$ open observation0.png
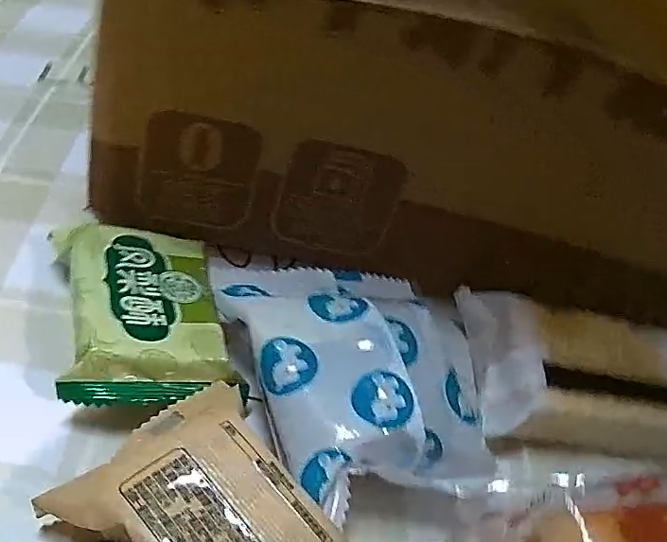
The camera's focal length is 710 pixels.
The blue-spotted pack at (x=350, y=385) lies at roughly 7.5 inches from the camera.
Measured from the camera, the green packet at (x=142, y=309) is 8.1 inches away.
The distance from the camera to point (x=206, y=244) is 9.7 inches.
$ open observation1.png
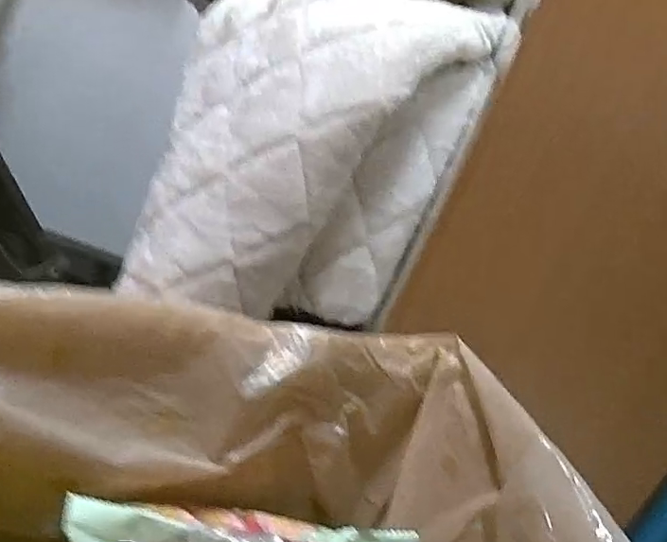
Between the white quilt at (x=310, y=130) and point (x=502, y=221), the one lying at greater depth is the white quilt at (x=310, y=130).
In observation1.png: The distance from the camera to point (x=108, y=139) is 48.3 inches.
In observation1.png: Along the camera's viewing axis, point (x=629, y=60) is 20.7 inches out.
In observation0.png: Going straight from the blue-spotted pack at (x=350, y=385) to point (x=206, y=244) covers 3.4 inches.
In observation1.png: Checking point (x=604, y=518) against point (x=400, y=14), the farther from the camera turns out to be point (x=400, y=14).
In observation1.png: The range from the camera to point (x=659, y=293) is 22.9 inches.
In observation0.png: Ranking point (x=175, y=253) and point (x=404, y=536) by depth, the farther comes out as point (x=175, y=253).
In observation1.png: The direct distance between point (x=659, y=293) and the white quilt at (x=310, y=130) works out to 14.4 inches.
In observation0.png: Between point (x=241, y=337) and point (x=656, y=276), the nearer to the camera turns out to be point (x=241, y=337).
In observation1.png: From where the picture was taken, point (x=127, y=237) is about 49.4 inches away.
